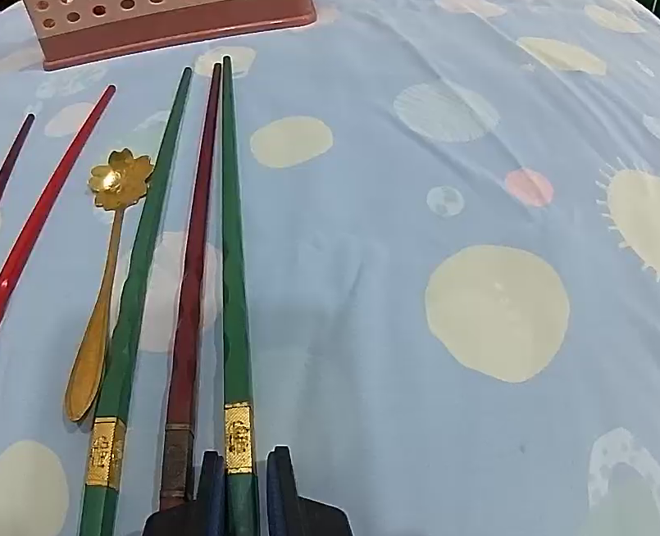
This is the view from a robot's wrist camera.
Find the real distance, not the image one, between the spot at pixel (64, 518) and the spoon at (102, 301).
73 mm
How far back from the lens is the spot at pixel (414, 8)?
301 mm
Quick check: how far is the dark red chopstick at (192, 301) from the spot at pixel (309, 124)?
99 mm
Tell me the distance from the viewpoint to the dark red chopstick at (192, 301).
152 mm
